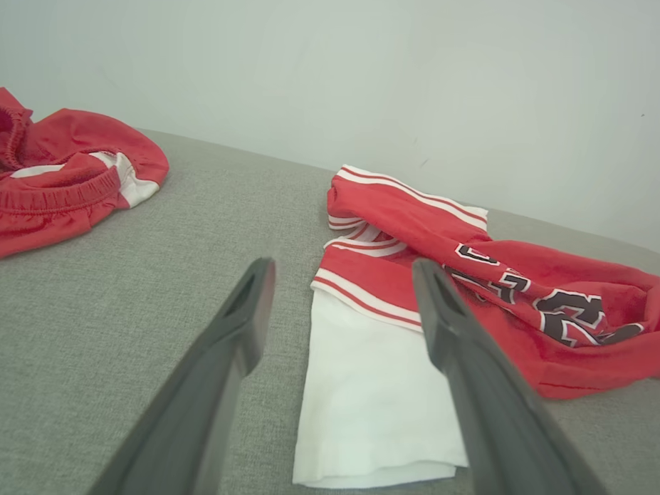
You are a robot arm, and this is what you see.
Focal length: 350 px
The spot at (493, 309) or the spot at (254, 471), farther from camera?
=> The spot at (493, 309).
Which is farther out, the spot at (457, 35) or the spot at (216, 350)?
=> The spot at (457, 35).
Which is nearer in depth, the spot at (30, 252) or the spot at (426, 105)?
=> The spot at (30, 252).
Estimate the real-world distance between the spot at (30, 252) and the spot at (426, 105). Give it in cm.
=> Approx. 62.0 cm.
